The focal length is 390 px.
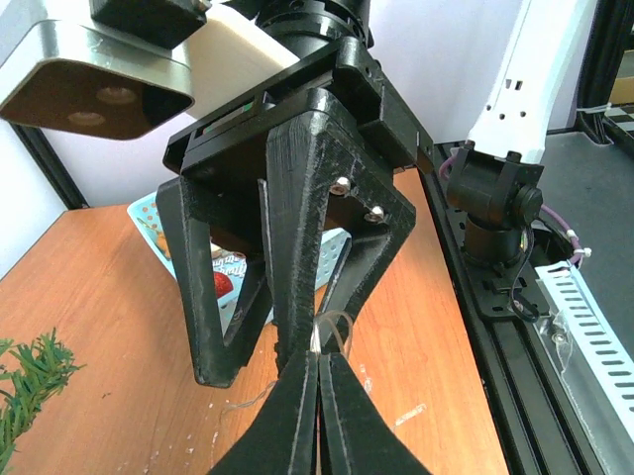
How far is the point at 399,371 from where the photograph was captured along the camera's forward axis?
1.280ft

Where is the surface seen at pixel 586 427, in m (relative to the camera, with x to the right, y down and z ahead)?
(0.228, 0.157, 0.320)

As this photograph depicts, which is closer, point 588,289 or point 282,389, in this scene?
point 282,389

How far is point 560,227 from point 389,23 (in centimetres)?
39.0

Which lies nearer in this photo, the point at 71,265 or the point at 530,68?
the point at 530,68

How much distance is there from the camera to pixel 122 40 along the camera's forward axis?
9.6 cm

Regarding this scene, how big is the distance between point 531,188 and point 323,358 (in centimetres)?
36.1

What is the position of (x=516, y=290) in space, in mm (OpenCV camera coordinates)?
(222, 57, 421)

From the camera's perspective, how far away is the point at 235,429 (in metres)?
0.373

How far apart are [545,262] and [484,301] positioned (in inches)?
4.31

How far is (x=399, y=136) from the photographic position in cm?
13.1

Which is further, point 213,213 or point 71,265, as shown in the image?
point 71,265

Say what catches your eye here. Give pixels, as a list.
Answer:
- red ornament [222,284]

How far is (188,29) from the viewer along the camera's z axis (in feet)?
0.334

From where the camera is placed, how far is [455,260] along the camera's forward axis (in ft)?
1.615

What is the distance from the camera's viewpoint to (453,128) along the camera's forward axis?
702 mm

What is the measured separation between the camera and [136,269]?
59.4cm

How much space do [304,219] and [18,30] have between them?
0.086 metres
